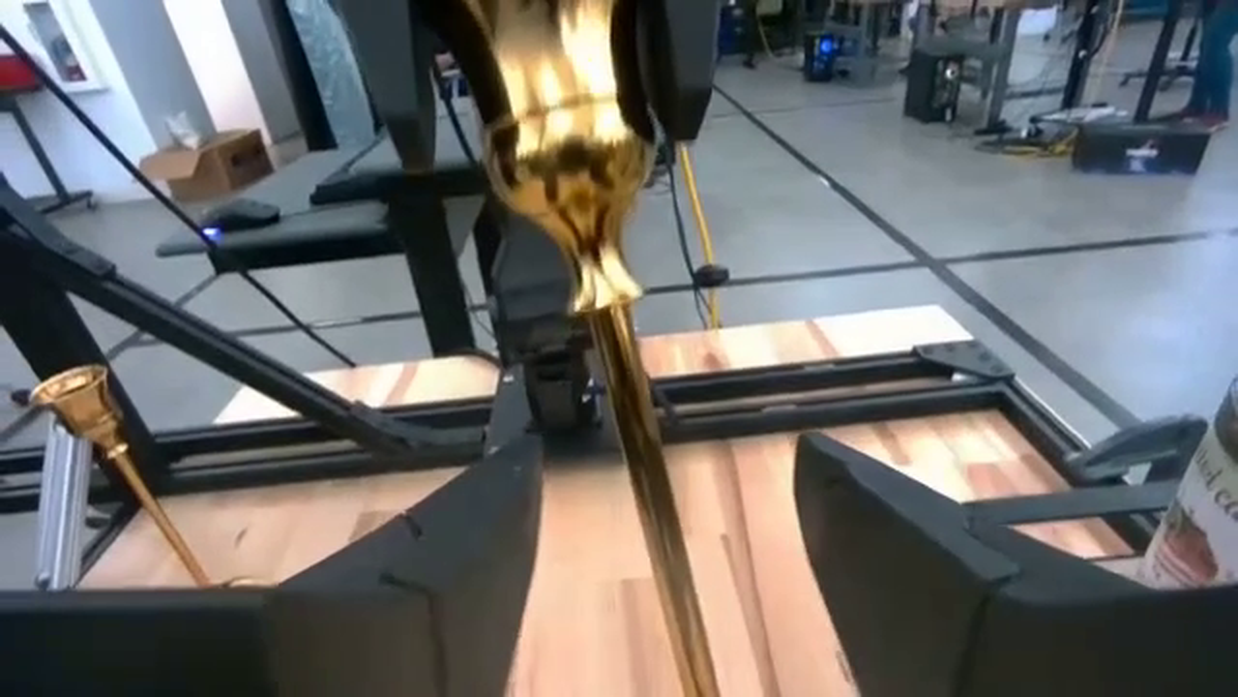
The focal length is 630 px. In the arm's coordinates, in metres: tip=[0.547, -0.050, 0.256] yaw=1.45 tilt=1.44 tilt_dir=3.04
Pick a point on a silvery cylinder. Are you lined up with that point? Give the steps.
Silvery cylinder: at (1192, 550)
Spot straight below the gripper: (674, 459)
Offset right in the picture ≈ 0.135 m
Offset up in the picture ≈ 0.032 m (measured in the arm's xy plane; from this camera angle, the point appears below the landing spot)
Picture right, in the arm's axes = (cos(yaw), sin(yaw)) = (cos(1.45), sin(1.45)) = (0.121, 0.993)
Picture up, in the arm's axes = (-sin(yaw), cos(yaw)) = (-0.993, 0.121)
Move = offset right × picture right + offset up × picture up = 0.135 × (0.121, 0.993) + 0.032 × (-0.993, 0.121) = (-0.015, 0.138) m
New position = tip + move = (0.547, -0.050) + (-0.015, 0.138) = (0.532, 0.088) m
Distance to move = √((-0.015)² + 0.138²) = 0.139 m
Lined up (within 0.02 m)? 0.139 ≥ 0.02, so no
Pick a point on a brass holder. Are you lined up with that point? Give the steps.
Brass holder: at (70, 393)
Spot straight below the gripper: (674, 459)
Offset right in the picture ≈ -0.290 m
Offset up in the picture ≈ 0.174 m
Picture right, in the arm's axes = (cos(yaw), sin(yaw)) = (cos(1.45), sin(1.45)) = (0.121, 0.993)
Picture up, in the arm's axes = (-sin(yaw), cos(yaw)) = (-0.993, 0.121)
Move = offset right × picture right + offset up × picture up = -0.290 × (0.121, 0.993) + 0.174 × (-0.993, 0.121) = (-0.208, -0.267) m
New position = tip + move = (0.547, -0.050) + (-0.208, -0.267) = (0.339, -0.317) m
Distance to move = √((-0.208)² + (-0.267)²) = 0.338 m
Lined up (within 0.02 m)? 0.338 ≥ 0.02, so no
